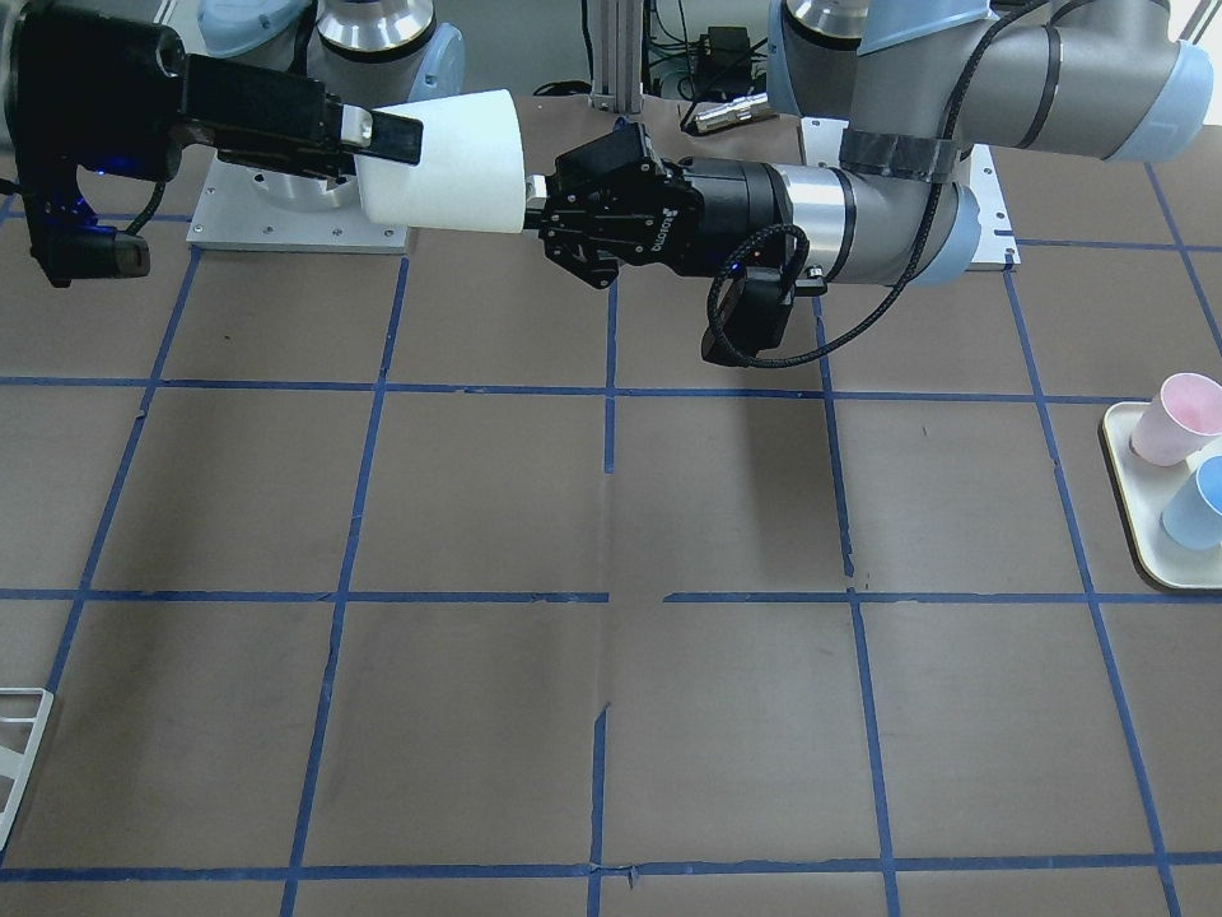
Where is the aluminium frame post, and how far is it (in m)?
(618, 26), 1.092 m
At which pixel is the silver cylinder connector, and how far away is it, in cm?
(745, 108), 118.0 cm
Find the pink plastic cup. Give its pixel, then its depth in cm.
(1188, 410), 93.8 cm
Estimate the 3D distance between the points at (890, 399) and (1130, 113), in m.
0.457
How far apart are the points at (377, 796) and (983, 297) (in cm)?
84.3
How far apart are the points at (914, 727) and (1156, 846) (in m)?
0.220
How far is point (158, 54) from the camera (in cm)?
41.4
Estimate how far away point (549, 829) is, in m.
0.746
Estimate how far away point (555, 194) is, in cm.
52.6
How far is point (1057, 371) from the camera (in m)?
1.013
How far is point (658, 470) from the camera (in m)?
0.924
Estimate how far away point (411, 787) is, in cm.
75.7
